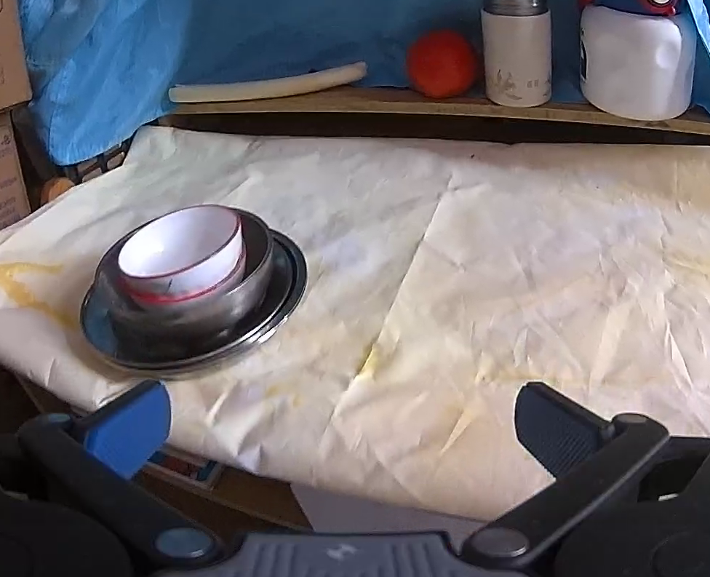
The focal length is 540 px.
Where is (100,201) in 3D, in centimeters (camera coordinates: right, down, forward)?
(-28.0, -9.3, 54.0)

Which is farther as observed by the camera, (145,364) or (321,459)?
(145,364)

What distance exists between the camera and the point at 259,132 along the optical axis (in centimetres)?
63.6

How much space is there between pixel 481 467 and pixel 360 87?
1.432 feet

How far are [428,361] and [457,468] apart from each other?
9.2 centimetres

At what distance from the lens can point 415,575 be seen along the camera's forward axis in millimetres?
53

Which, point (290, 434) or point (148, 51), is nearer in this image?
point (290, 434)

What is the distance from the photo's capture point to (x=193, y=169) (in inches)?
23.30

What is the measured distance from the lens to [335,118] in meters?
0.598

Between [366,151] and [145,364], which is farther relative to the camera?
[366,151]

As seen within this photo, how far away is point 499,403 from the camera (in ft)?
0.932

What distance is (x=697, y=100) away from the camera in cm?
41.0

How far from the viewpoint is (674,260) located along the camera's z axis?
36.2cm

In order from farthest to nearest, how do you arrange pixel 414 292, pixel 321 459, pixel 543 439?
pixel 414 292 > pixel 321 459 > pixel 543 439

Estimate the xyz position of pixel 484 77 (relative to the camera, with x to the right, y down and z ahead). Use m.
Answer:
(0.126, -0.201, 0.480)

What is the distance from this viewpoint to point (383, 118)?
0.565 meters

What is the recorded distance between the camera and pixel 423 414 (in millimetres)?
280

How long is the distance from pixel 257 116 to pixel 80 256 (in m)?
0.280

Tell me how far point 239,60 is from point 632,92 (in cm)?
44.0

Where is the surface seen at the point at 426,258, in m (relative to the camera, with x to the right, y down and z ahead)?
(0.054, -0.022, 0.406)

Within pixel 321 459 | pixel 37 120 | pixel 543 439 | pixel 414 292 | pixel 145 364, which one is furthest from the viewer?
pixel 37 120

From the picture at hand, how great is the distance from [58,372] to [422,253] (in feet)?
0.921

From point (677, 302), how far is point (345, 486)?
0.835 feet
